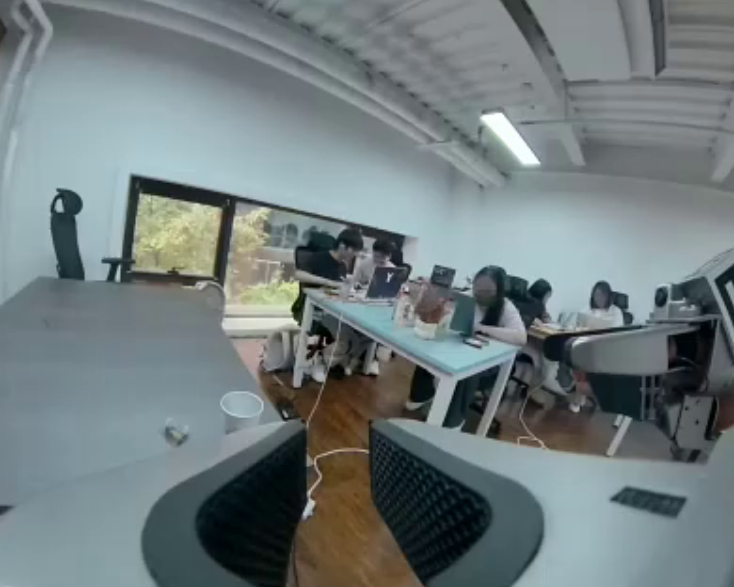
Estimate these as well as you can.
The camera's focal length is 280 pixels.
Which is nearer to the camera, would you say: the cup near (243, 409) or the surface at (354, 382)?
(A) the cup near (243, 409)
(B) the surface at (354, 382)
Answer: (A)
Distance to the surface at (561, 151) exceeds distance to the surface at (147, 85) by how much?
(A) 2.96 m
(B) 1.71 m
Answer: (B)
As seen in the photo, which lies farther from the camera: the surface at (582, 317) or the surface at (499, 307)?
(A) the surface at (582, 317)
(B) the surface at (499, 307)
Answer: (A)
